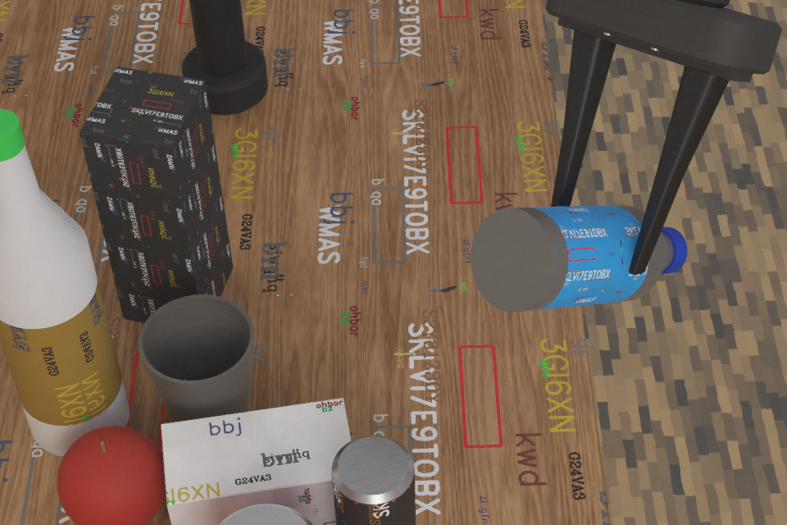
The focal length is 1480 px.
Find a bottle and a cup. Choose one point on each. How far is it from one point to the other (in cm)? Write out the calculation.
Bottle: at (566, 257), depth ≈ 82.6 cm
Cup: at (199, 353), depth ≈ 113.6 cm
Difference across the image ≈ 25.6 cm
Depth difference = 113.6 − 82.6 = 31.0 cm
Total distance = √(difference across the image² + depth difference²) = √(25.6² + 31.0²) = 40.2 cm
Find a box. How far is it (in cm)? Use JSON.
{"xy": [157, 189], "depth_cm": 107.9}
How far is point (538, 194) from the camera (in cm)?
129.3
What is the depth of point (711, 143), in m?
2.38
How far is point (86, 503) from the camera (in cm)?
102.1
